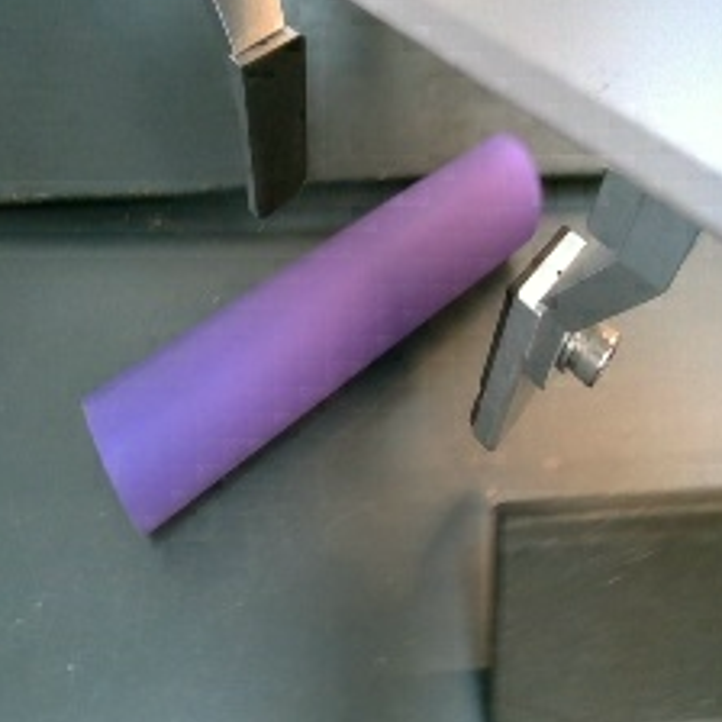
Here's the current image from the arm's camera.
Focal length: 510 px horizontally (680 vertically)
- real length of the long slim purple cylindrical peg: 14.9 centimeters.
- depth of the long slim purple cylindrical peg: 12.6 centimeters.
